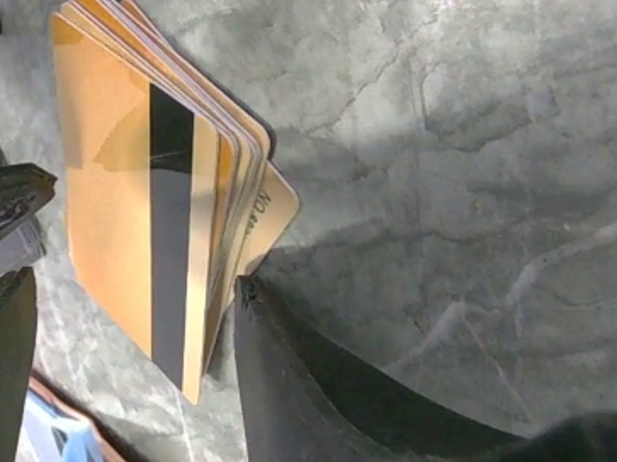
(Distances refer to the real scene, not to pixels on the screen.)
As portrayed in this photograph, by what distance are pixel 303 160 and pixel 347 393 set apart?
4.6 cm

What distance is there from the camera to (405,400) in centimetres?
8.7

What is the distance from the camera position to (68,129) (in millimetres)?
167

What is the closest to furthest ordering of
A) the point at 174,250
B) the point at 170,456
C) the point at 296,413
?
the point at 296,413
the point at 174,250
the point at 170,456

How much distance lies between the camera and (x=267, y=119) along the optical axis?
124mm

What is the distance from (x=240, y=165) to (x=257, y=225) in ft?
0.045

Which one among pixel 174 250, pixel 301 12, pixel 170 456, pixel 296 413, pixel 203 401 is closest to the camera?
pixel 296 413

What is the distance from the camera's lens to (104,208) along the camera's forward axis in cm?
17.1

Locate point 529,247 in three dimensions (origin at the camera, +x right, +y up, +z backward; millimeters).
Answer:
(27, -2, -100)

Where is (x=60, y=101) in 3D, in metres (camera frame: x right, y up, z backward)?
(-0.058, 0.030, -0.164)

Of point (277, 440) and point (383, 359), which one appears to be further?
point (383, 359)

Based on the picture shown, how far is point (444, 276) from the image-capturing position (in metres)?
0.113

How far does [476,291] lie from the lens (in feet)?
0.361

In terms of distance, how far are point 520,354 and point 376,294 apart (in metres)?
0.025

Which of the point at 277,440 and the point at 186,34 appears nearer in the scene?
the point at 277,440

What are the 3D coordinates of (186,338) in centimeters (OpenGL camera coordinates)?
(-2.9, -2.5, -17.1)

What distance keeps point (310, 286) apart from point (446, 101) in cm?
5.0

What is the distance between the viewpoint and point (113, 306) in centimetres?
19.3

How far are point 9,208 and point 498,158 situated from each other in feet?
0.370

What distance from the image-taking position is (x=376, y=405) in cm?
8.4

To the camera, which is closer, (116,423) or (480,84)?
(480,84)

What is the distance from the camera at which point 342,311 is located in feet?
0.441
